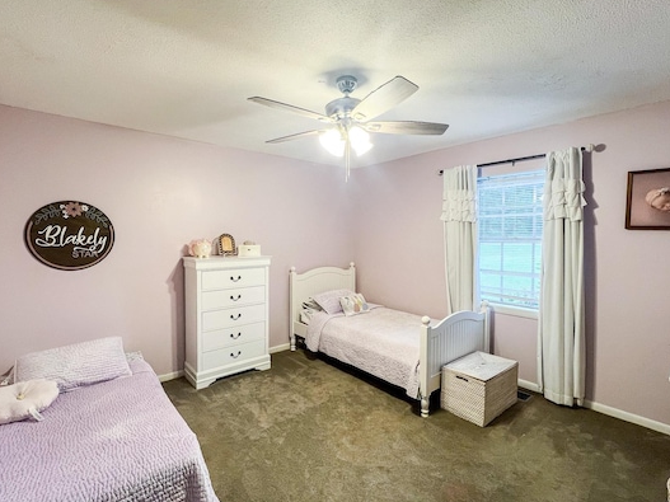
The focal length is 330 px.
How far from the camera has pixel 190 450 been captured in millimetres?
1633

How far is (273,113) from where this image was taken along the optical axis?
2.56m

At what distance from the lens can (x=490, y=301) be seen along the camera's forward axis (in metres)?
3.35

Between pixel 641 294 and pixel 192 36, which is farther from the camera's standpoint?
pixel 641 294

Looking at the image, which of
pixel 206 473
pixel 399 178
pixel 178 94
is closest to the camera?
pixel 206 473

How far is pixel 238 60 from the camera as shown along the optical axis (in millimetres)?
1785

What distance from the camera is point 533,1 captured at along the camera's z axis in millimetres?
1318

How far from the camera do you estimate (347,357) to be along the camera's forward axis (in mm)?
3276

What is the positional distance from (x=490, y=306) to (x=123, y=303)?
349 cm

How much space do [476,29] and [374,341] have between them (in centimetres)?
246

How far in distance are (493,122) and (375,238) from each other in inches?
80.6

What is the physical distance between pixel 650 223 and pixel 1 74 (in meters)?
4.39

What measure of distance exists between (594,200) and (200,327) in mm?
3570

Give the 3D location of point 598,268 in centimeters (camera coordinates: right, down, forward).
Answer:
(213, 14, 263)

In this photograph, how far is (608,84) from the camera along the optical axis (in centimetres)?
204

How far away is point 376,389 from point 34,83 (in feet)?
11.2

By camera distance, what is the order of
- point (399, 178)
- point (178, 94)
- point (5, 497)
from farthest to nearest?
1. point (399, 178)
2. point (178, 94)
3. point (5, 497)

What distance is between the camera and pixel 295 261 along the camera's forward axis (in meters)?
4.17

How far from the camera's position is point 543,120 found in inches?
107

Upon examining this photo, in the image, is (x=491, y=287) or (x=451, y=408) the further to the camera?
(x=491, y=287)

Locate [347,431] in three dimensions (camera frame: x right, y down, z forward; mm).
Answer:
(97, 1317, 2428)

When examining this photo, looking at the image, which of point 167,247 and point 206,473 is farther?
point 167,247

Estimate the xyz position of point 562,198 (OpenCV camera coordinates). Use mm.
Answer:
(1898, -436, 2702)
